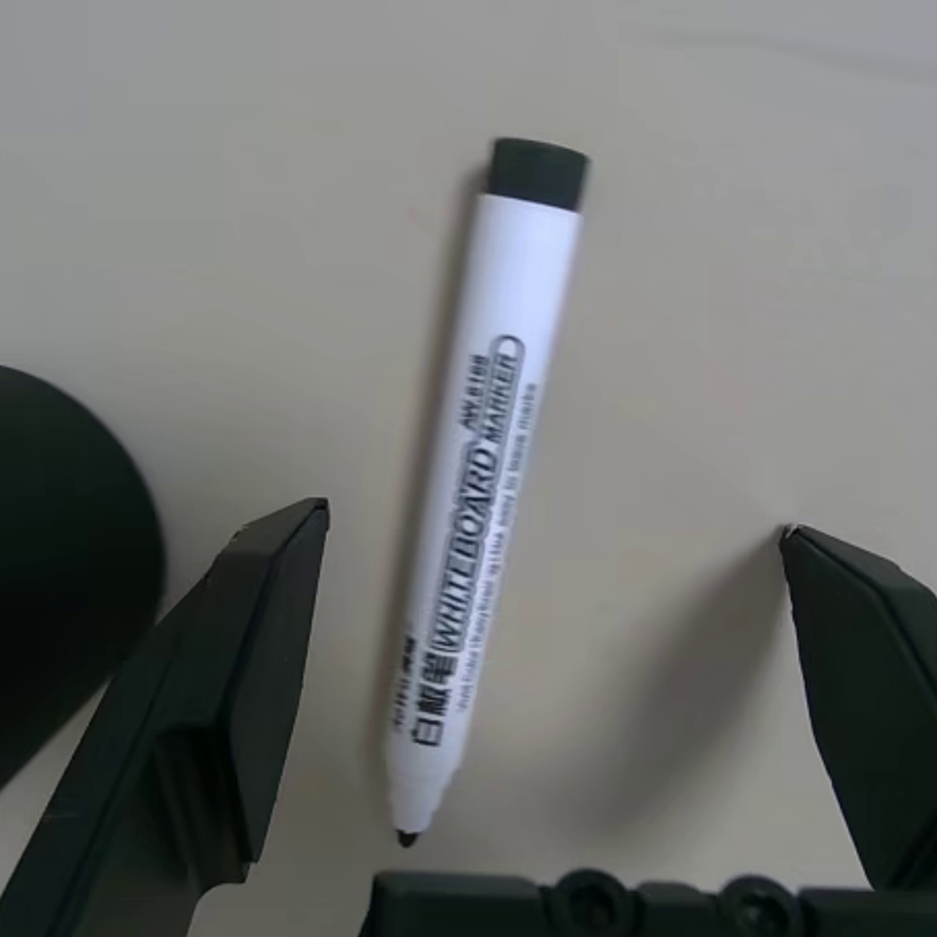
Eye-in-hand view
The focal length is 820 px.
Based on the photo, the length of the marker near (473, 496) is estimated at 11.6 centimetres.
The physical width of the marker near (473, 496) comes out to 1.5 centimetres.
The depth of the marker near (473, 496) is 12.2 centimetres.
